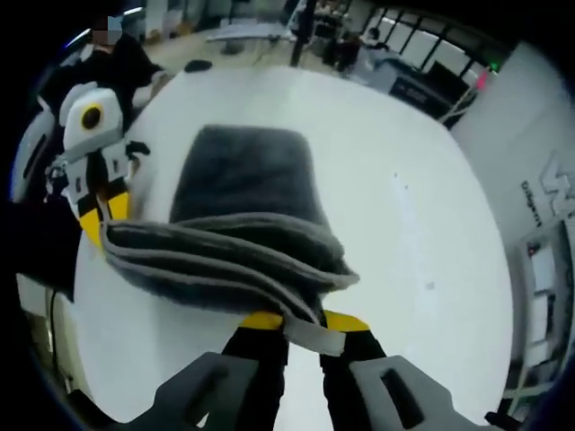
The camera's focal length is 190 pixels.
Operator: Is the white worktop located at column 404, row 180 nearer the camera than the spot at column 158, row 303, or is it the reverse?
Robot: The spot at column 158, row 303.
Operator: Does the gap between the lens and the spot at column 362, row 132 exceed 0.7 m? Reply YES or NO.
Robot: NO.
Operator: What is the direct line distance between the spot at column 396, row 164 and the spot at column 373, row 264?
Robot: Roughly 0.246 m.
Operator: Camera distance of the spot at column 177, row 347?
Robot: Roughly 0.148 m.
Operator: Who's farther from the camera here, the spot at column 195, row 197 or the spot at column 464, row 221?
Robot: The spot at column 464, row 221.
